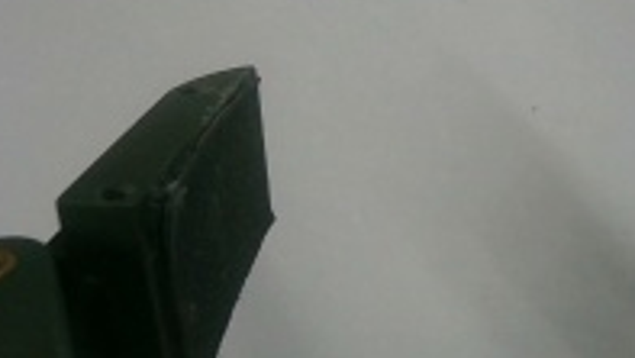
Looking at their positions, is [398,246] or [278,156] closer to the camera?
[398,246]

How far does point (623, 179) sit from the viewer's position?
0.143 metres

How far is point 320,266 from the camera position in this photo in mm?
160

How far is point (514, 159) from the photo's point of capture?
15.4 cm

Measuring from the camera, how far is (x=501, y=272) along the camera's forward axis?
0.144 meters

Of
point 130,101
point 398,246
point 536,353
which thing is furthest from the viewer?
point 130,101

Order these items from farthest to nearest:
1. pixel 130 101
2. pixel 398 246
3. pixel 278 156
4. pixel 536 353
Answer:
pixel 130 101 → pixel 278 156 → pixel 398 246 → pixel 536 353

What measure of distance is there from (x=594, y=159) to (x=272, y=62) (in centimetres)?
8.8

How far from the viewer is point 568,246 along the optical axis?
14.2 cm

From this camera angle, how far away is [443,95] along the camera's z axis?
0.168 m

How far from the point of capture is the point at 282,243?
165 millimetres

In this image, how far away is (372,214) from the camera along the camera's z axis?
0.527 feet

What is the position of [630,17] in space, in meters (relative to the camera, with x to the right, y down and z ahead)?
(0.076, -0.039, 0.159)

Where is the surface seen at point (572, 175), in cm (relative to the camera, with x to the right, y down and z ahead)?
(5.6, 0.0, 14.8)

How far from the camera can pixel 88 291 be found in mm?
77

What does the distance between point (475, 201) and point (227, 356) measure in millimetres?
63

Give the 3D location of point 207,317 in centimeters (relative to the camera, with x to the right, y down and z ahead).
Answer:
(-1.2, 1.6, 8.4)

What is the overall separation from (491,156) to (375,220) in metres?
0.030

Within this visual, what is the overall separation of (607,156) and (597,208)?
13 millimetres

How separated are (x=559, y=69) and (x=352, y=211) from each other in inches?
2.34

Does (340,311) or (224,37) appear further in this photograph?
(224,37)

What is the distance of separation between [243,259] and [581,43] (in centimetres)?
10.6

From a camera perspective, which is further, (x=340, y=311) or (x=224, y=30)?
(x=224, y=30)
